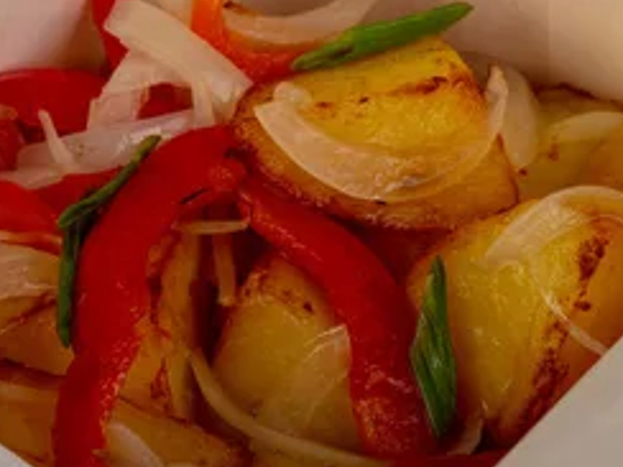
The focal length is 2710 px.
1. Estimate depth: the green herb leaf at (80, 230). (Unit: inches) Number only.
14.1
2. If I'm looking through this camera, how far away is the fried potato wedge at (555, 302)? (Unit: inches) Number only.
13.6
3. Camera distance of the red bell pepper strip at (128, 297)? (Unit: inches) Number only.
13.8
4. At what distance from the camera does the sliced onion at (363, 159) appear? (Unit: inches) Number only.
14.4
